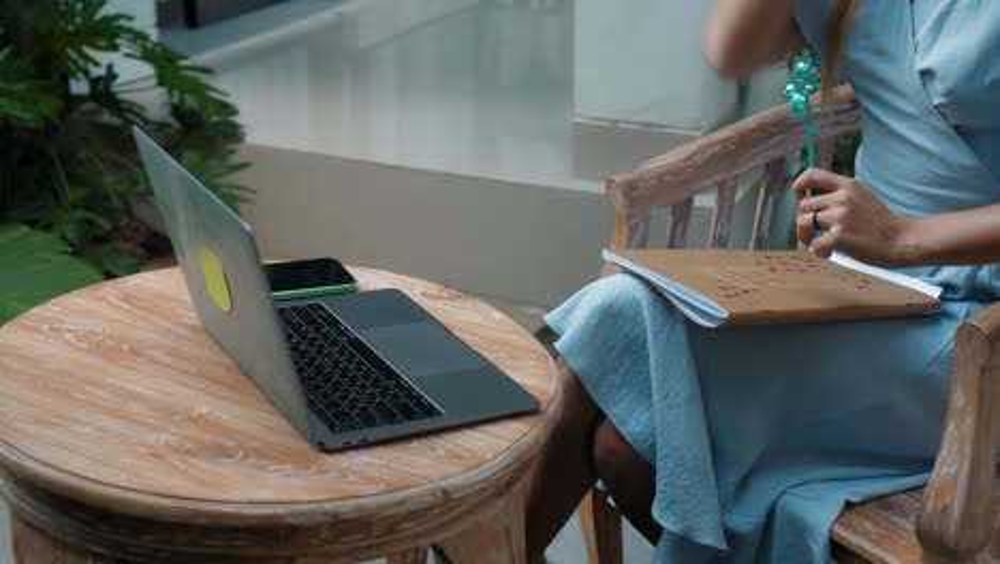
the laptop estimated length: 1.2 feet.
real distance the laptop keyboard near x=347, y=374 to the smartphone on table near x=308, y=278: 0.7 feet.
